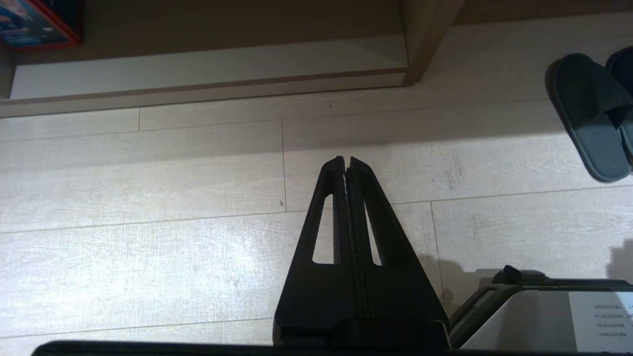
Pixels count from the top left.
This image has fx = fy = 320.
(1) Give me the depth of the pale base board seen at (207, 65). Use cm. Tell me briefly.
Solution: Looks like 62.8 cm.
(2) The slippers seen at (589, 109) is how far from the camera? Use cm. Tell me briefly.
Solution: It's about 62.5 cm away.
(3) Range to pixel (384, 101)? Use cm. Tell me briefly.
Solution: I'd say 68.6 cm.
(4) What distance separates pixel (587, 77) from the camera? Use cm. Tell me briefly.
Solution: Roughly 63.9 cm from the viewpoint.
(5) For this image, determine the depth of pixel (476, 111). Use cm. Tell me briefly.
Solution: Roughly 67.5 cm.
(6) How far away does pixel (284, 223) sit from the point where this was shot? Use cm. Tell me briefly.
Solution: It's about 63.7 cm away.
